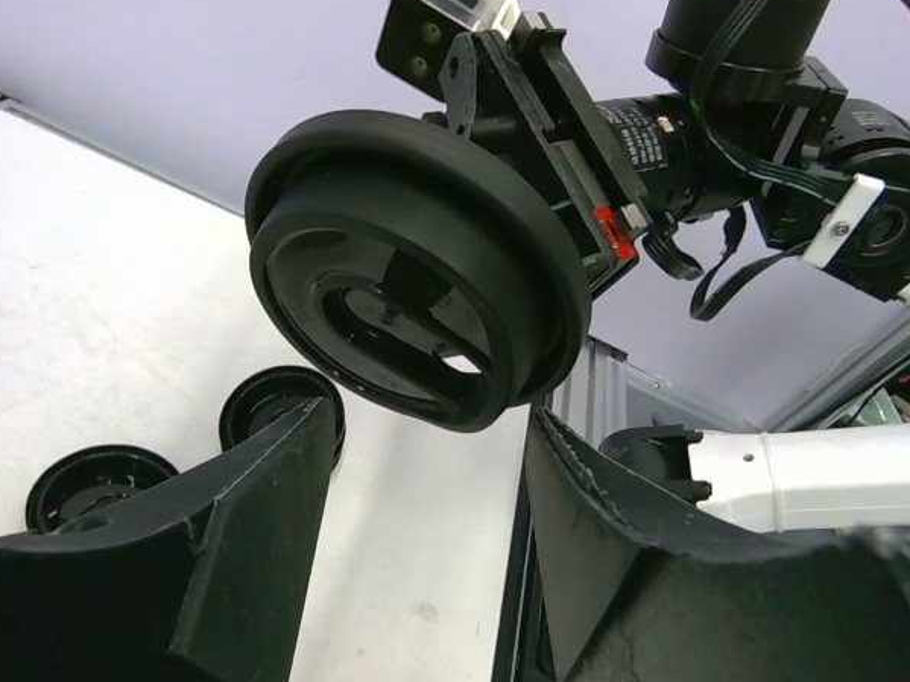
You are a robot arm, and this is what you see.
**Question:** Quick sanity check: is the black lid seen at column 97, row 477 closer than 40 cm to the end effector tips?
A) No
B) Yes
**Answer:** B

